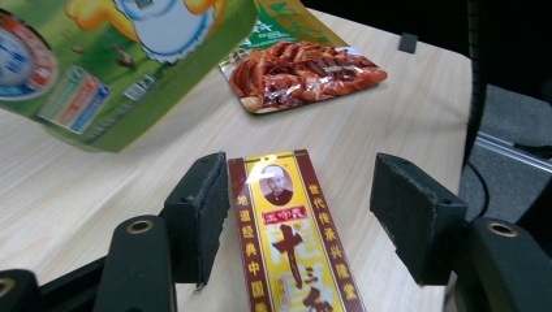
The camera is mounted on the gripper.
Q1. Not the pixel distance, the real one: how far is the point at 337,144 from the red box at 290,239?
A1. 4.4 inches

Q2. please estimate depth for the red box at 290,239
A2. 6.4 inches

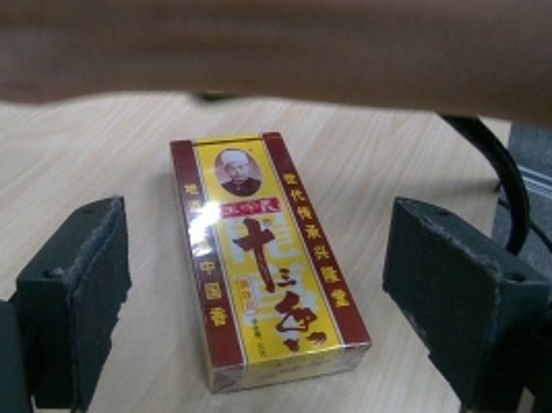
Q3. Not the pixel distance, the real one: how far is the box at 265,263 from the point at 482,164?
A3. 6.8 inches

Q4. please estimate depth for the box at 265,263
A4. 7.1 inches

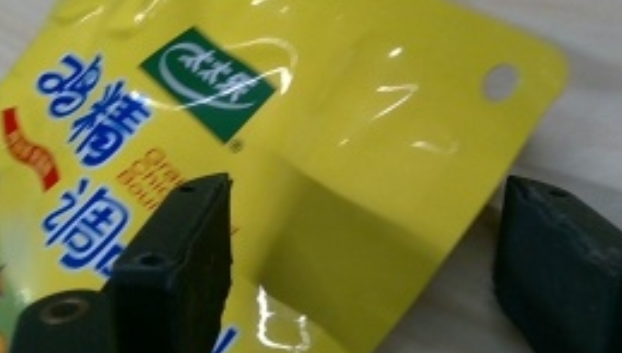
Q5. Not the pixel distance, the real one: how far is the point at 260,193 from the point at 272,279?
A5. 0.8 inches

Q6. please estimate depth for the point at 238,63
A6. 5.0 inches

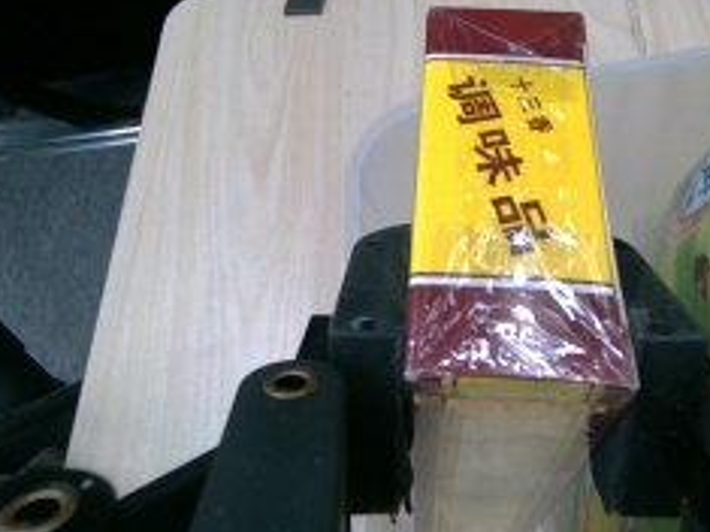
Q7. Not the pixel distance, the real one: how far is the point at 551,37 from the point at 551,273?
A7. 1.7 inches

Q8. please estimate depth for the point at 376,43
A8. 13.2 inches

